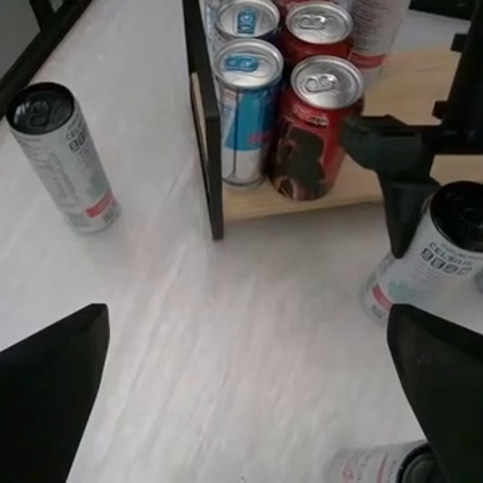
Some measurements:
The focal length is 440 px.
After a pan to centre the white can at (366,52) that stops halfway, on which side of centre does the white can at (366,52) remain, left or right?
right
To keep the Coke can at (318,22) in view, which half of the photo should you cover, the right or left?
left
